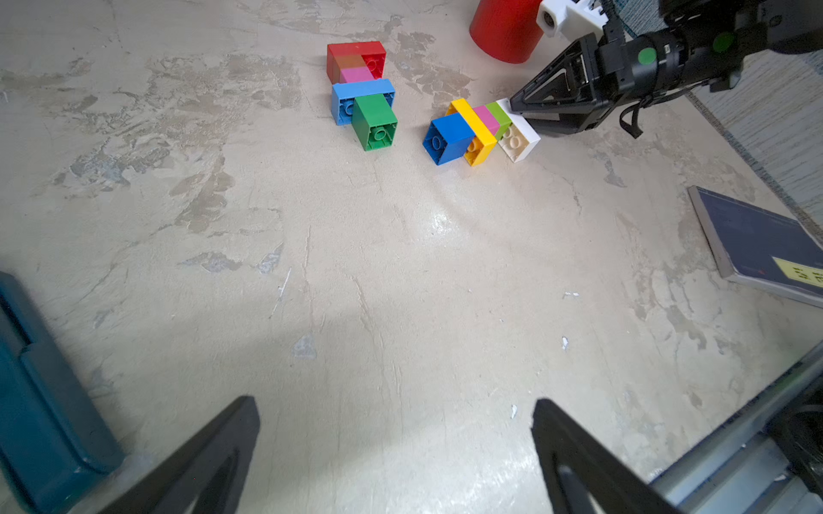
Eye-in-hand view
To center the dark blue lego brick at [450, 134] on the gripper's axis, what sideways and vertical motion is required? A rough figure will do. The gripper should go 5cm to the right and 5cm up.
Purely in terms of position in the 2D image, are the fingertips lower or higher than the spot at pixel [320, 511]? The fingertips are higher in the 2D image.
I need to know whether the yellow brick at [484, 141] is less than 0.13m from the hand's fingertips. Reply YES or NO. NO
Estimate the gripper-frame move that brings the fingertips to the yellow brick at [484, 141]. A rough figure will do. Measured from the fingertips in the end effector's frame, the yellow brick at [484, 141] lies 9cm to the right, 5cm up and 25cm forward.
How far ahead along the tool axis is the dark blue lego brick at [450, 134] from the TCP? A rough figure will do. Roughly 25cm ahead of the tips.
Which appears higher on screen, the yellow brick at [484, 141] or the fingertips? The yellow brick at [484, 141] is higher in the shot.
